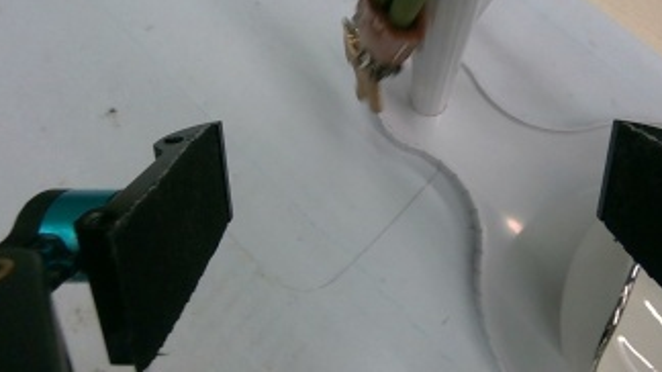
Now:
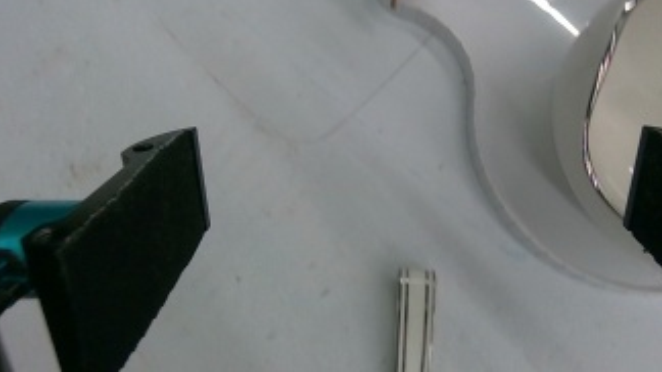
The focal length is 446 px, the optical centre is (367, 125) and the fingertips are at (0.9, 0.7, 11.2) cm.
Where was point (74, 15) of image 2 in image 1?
[75, 144]
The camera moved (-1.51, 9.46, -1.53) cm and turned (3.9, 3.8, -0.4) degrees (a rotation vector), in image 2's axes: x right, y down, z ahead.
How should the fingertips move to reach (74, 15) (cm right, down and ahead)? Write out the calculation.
Same point in image 1: (75, 144)
Lens distortion: small
Corrected for the turn = (75, 144) rotated by (-3.9, -3.8, 0.4) degrees = (29, 174)
Shift in y = 174 - 15 = 159 px
Pixels from centre = 174 - 125 = 49 px
Depth = (focal length × move down - pixels from centre × move ahead) / shift = (446 × 9.46 - 49 × (-1.53)) / 159 = (4219.16 - (-74.97)) / 159 = 4294.13 / 159 = 27.0 cm
Right of the camera ≈ -17.9 cm
Down from the camera ≈ -6.8 cm
Offset = (right, down, depth) - fingertips = (-17.9, -6.8, 27.0) - (0.9, 0.7, 11.2) = (-18.8, -7.5, 15.8) cm
Would the fingertips close on that exact spot? no
